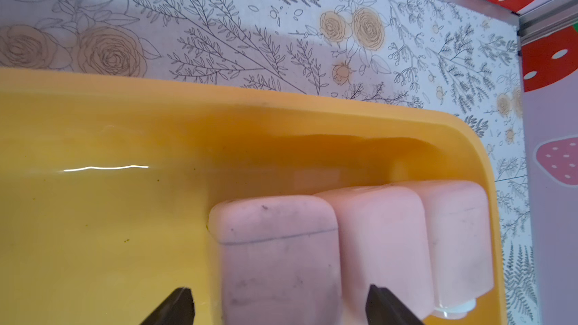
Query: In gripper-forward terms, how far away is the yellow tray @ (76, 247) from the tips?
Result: 36 millimeters
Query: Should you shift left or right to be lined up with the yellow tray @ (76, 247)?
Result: Left
